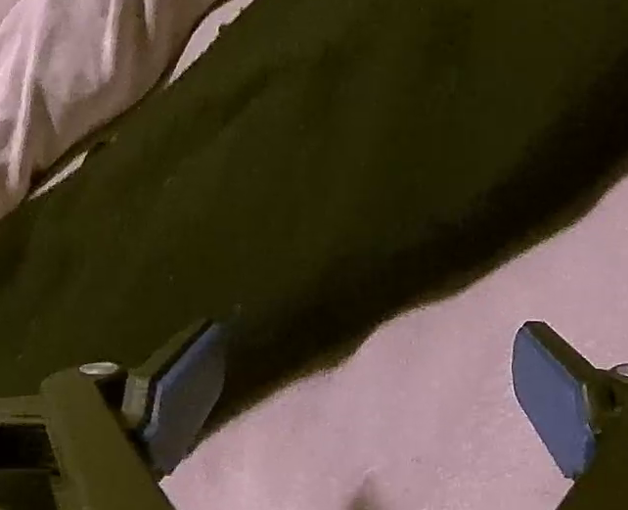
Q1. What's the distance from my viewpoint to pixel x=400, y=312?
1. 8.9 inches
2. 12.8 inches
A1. 1

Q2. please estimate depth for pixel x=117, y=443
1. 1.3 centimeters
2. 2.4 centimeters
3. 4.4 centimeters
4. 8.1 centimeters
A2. 4

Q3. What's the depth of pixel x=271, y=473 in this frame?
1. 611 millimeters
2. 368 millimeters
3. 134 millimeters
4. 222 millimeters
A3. 4

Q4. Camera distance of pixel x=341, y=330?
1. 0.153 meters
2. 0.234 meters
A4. 2

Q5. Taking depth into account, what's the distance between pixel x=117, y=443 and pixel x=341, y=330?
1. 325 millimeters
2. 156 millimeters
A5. 2

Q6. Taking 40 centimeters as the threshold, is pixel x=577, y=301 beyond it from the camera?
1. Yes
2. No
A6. 2

